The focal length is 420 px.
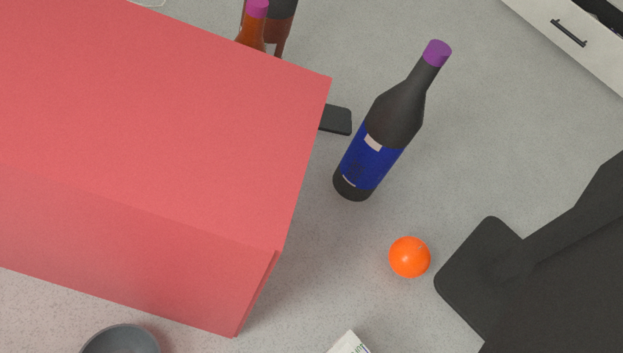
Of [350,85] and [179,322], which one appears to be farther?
[350,85]

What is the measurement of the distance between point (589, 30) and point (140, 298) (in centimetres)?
130.6

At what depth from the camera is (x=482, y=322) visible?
640mm

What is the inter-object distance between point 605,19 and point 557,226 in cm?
116.7

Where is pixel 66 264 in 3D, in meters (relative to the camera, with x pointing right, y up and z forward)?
(-0.265, -0.095, 0.449)

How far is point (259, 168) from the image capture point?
36.6 centimetres

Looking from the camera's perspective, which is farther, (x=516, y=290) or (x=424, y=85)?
(x=516, y=290)

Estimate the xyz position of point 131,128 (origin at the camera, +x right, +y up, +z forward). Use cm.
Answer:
(-15.2, 4.1, 35.3)

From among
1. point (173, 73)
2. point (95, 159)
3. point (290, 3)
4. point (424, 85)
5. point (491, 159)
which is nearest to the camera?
point (95, 159)

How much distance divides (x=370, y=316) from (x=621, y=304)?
331mm

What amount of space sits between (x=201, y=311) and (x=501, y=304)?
0.474 meters

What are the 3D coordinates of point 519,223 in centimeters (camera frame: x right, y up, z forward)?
(39.7, -9.0, 79.3)

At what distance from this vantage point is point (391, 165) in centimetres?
64.0

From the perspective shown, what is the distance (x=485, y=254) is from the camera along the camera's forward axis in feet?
2.347

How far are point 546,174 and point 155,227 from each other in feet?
2.787

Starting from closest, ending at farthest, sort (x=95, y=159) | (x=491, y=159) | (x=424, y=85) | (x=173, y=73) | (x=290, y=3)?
(x=95, y=159) → (x=173, y=73) → (x=424, y=85) → (x=290, y=3) → (x=491, y=159)

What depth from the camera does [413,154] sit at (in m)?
0.819

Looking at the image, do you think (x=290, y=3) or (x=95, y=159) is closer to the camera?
(x=95, y=159)

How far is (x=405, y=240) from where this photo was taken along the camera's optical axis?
2.075 ft

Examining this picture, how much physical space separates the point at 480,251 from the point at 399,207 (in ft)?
0.513

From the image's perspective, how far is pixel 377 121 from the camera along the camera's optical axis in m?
0.575

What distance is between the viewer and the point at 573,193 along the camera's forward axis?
888 mm

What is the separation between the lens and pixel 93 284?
48.3 cm
